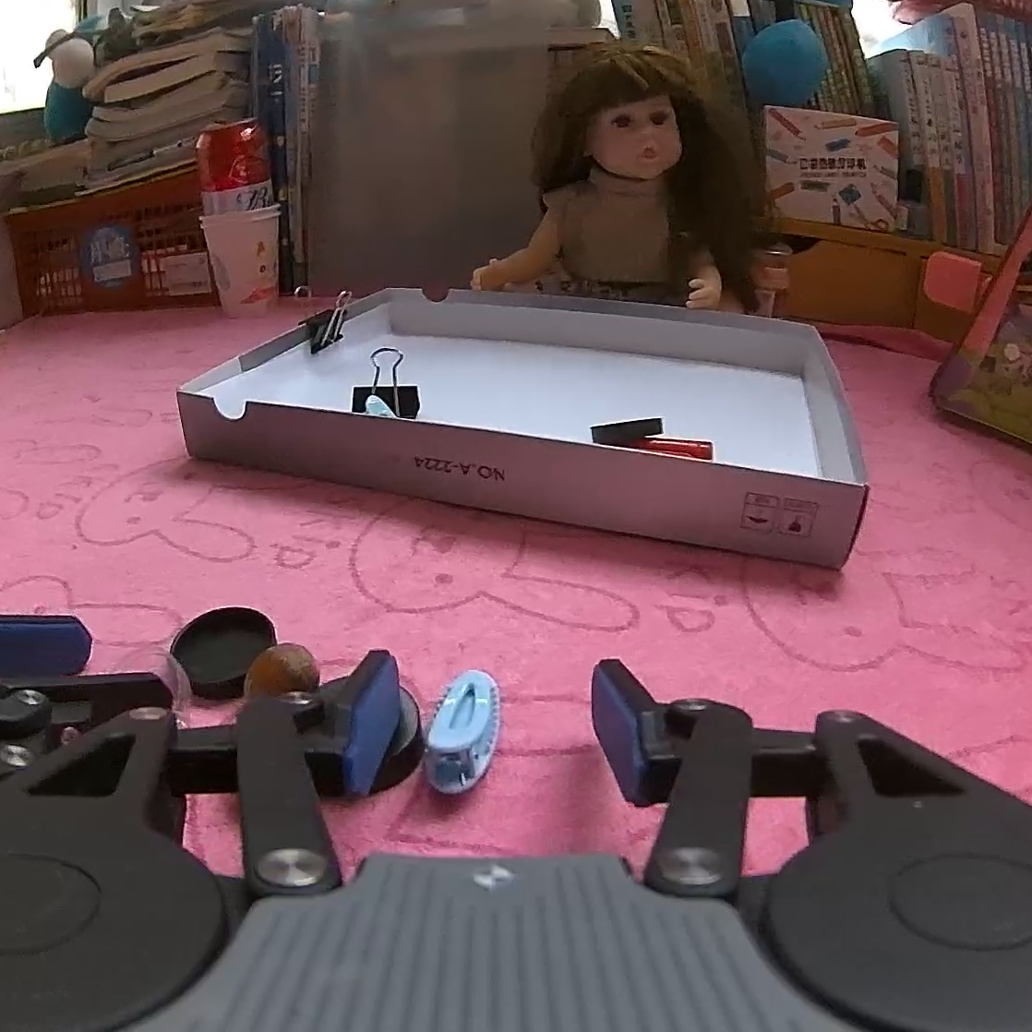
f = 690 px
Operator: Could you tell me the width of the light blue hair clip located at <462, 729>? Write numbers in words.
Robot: seventeen millimetres
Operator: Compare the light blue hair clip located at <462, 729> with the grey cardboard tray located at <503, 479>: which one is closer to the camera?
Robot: the light blue hair clip
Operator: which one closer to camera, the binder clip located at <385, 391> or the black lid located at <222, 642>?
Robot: the black lid
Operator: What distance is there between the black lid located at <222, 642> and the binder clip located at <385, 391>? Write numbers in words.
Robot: one hundred seventy-six millimetres
